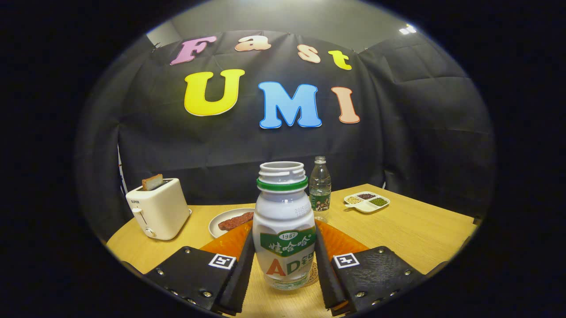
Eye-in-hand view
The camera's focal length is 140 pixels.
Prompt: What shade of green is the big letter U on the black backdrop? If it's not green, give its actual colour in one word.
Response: Yellow

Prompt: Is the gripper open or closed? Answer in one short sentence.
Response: The gripper is open, with its fingers apart on either side of the bottle with the green ring.

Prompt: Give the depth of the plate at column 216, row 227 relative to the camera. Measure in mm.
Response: Around 289 mm

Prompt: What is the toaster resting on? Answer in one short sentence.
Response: The toaster is on the wooden table.

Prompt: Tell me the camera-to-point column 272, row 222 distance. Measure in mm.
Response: Around 98 mm

